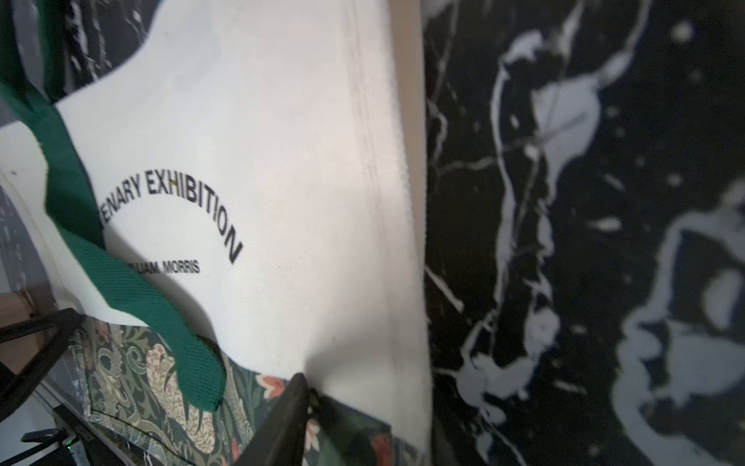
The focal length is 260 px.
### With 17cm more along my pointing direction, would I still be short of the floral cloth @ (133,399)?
no

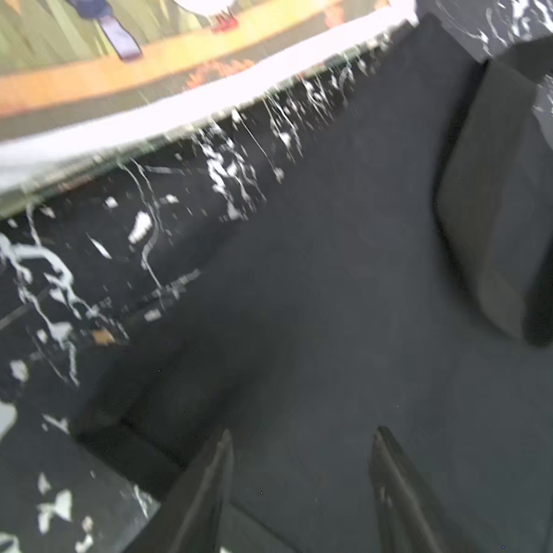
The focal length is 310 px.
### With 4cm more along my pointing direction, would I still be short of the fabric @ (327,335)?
yes

